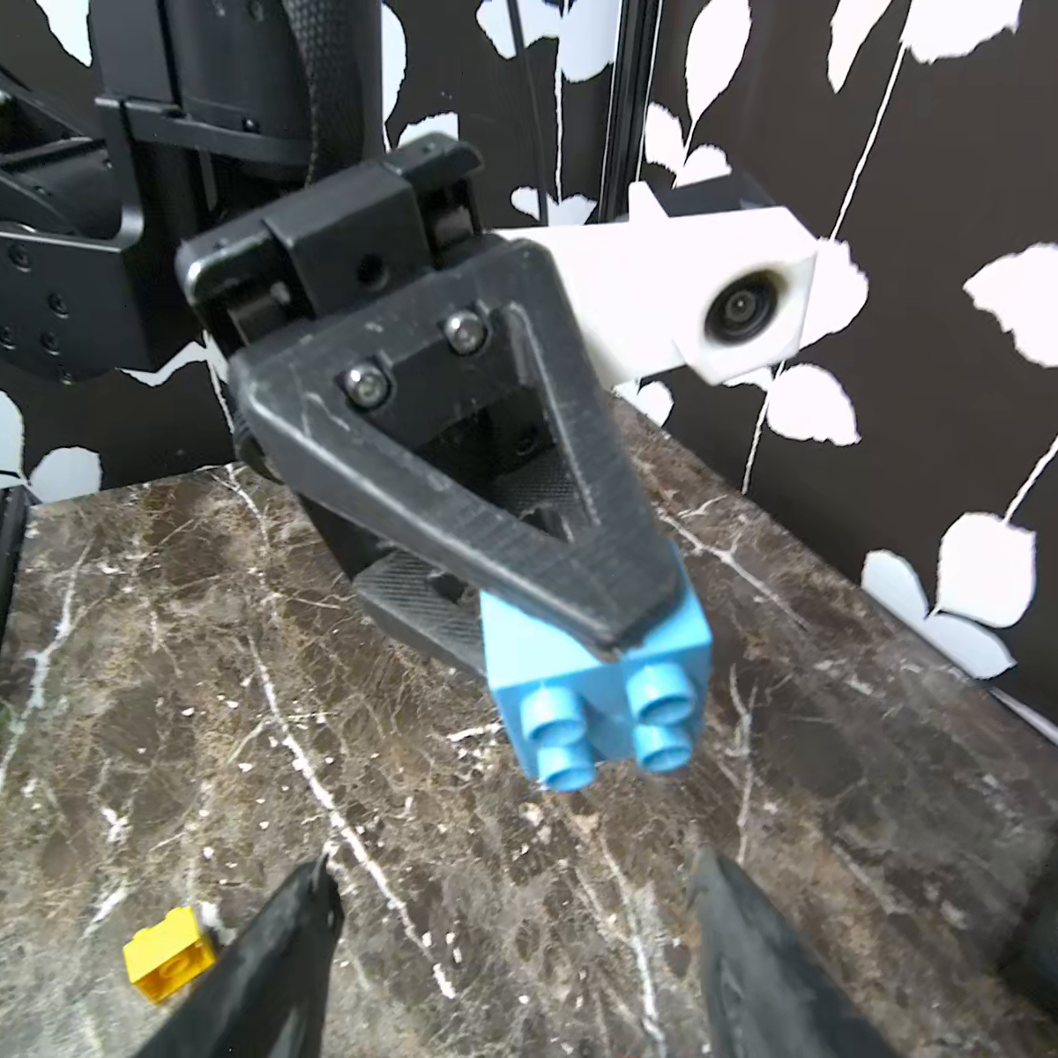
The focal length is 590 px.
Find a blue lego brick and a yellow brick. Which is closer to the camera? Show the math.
Blue lego brick: pixel (584, 711), depth ≈ 8.8 cm
Yellow brick: pixel (167, 957), depth ≈ 30.1 cm
Comparison: 8.8 < 30.1
Answer: blue lego brick
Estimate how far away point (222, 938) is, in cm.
33.6
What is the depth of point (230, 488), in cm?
64.3
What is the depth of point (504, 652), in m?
0.09
